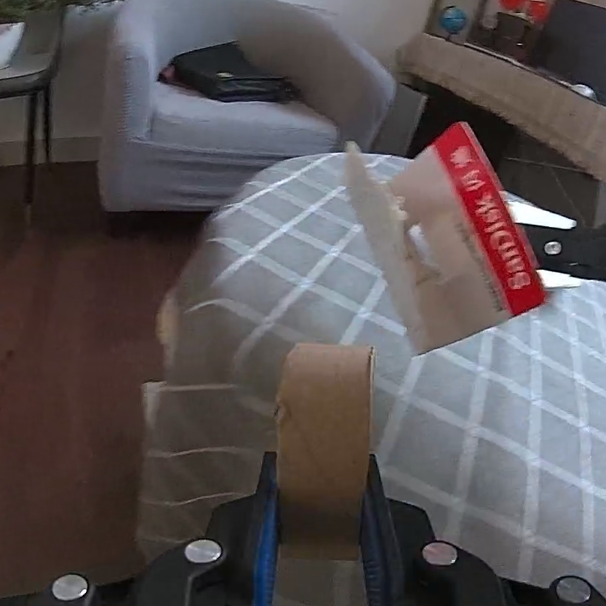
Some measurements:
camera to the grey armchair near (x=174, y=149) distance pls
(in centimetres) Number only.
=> 90.8
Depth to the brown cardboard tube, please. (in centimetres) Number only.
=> 10.7
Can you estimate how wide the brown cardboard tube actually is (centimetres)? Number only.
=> 2.2
